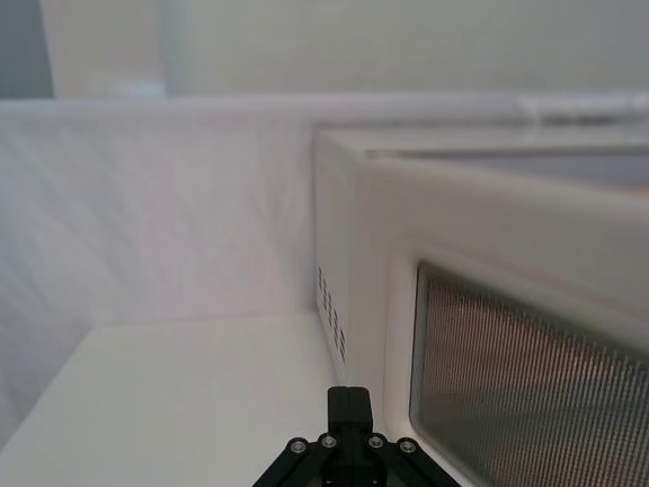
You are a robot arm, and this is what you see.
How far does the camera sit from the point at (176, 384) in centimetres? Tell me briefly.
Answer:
That's 48.2 cm.
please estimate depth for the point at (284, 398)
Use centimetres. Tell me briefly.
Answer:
Roughly 46.5 cm.
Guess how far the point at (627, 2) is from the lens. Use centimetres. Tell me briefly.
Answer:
Maybe 70.9 cm.
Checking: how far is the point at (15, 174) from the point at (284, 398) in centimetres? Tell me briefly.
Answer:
~40.8 cm
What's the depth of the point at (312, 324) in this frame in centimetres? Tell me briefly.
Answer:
Looks like 60.7 cm.
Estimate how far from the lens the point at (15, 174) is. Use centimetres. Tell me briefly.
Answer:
Looks like 51.9 cm.
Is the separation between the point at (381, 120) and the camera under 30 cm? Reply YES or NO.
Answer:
NO
